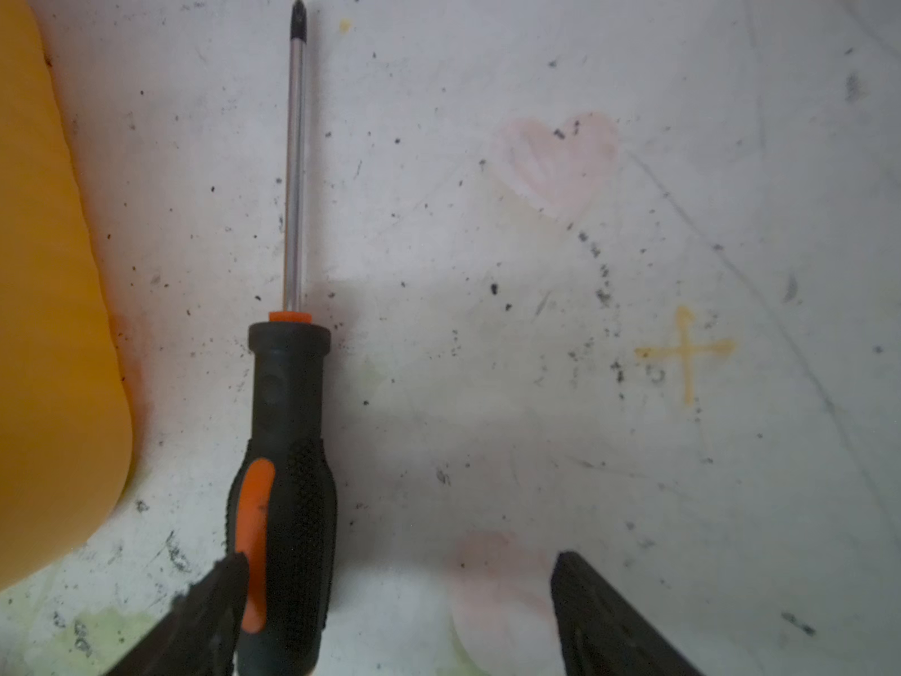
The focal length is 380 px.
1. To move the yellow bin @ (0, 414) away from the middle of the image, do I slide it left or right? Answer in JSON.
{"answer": "left"}
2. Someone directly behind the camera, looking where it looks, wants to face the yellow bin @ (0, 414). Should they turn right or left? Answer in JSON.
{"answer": "left"}
